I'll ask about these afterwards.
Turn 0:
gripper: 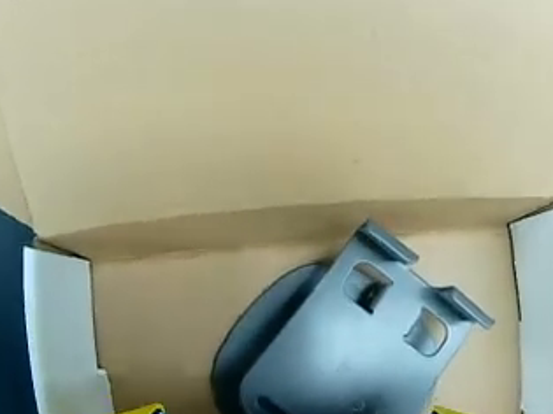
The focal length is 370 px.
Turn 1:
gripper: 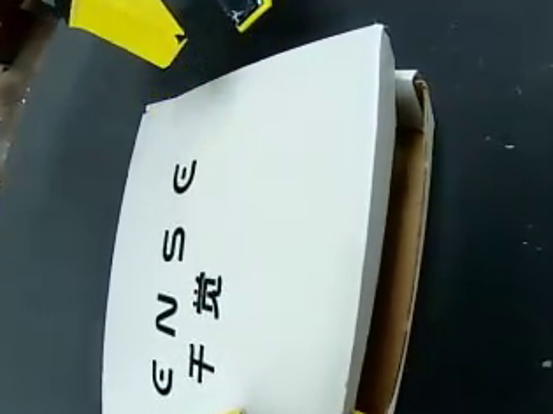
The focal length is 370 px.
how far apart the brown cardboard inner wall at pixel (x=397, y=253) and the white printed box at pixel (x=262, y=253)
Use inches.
About 1.9in apart.
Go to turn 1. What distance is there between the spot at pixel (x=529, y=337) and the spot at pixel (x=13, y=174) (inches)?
21.5in
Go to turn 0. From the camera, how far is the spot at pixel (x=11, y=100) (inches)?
That's 3.1in.
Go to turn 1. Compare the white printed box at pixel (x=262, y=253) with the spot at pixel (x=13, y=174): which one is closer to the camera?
Should be the white printed box at pixel (x=262, y=253).
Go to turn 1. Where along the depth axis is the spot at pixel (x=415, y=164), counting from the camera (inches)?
It's roughly 5.0in from the lens.
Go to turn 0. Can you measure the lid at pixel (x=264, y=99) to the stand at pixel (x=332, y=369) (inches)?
It's about 3.4in.
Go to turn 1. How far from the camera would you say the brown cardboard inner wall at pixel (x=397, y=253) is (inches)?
I'd say 4.8in.
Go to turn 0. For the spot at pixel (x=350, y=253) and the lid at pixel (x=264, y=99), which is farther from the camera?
The farther one is the spot at pixel (x=350, y=253).
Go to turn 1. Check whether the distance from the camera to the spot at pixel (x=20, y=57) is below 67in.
Nope
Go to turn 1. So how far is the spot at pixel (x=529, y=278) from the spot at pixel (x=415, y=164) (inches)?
Around 2.4in, point to point.
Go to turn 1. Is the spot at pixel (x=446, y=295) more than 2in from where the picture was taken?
Yep
